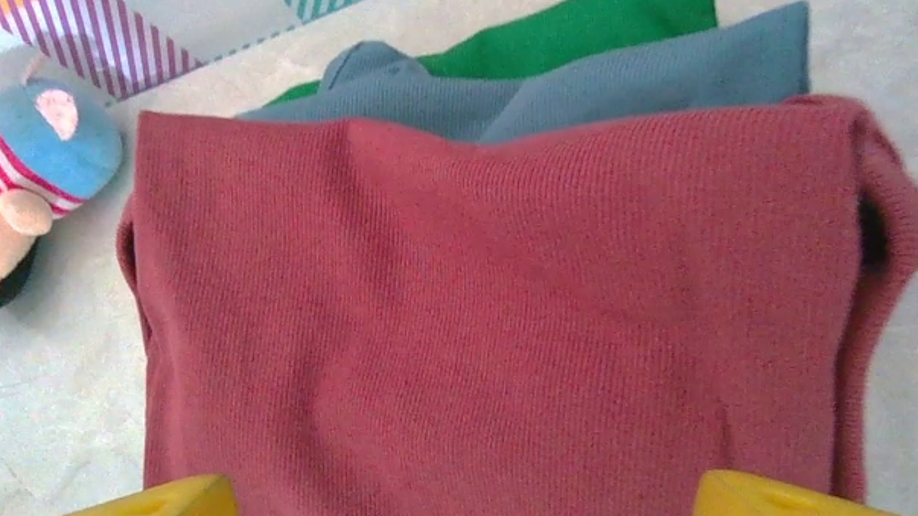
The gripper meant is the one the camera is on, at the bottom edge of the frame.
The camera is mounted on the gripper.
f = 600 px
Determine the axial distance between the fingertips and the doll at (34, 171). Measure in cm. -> approx. 27.9 cm
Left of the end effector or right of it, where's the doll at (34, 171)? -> left
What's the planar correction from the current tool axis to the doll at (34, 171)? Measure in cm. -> 25.5 cm to the left / 2.6 cm down
